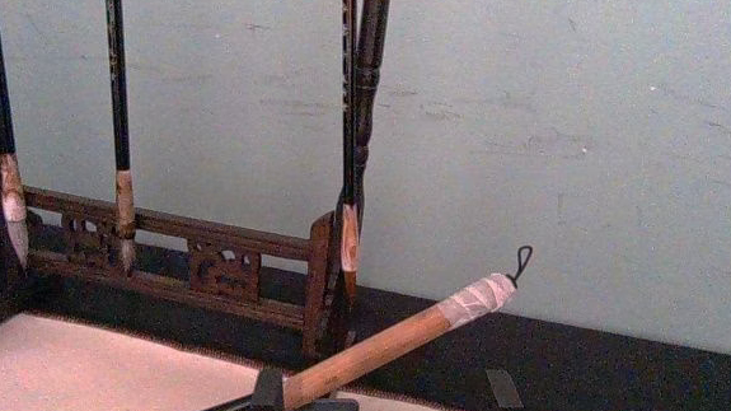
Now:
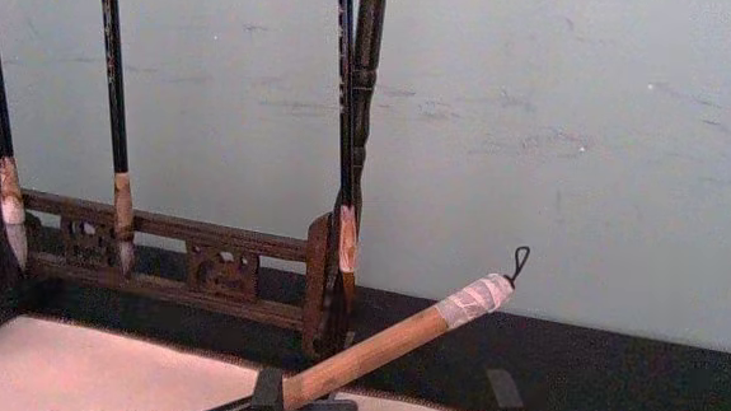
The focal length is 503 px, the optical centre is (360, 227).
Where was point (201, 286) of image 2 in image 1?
[202, 285]
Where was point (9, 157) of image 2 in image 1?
[11, 154]
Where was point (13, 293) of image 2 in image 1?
[14, 290]
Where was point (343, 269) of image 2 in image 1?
[345, 267]
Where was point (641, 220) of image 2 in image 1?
[642, 222]
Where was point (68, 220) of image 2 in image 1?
[69, 218]
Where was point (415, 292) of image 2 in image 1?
[416, 291]
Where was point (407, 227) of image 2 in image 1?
[408, 227]
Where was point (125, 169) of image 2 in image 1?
[127, 167]
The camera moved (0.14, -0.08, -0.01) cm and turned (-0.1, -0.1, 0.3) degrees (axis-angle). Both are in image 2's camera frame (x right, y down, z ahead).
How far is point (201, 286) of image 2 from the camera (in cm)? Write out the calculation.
Same point in image 1: (202, 285)
Lens distortion: small
Without the rotation = (202, 285) rotated by (0.1, 0.1, -0.3) degrees = (203, 285)
Shift in x = 203 - 201 = 2 px, too small to triangulate
Depth ~ 32.1 cm
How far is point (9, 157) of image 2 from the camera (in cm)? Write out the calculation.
Same point in image 1: (11, 154)
Lens distortion: small
Without the rotation = (11, 154) rotated by (0.1, 0.1, -0.3) degrees = (12, 155)
Shift in x = 12 - 9 = 3 px, too small to triangulate
Depth ~ 31.1 cm
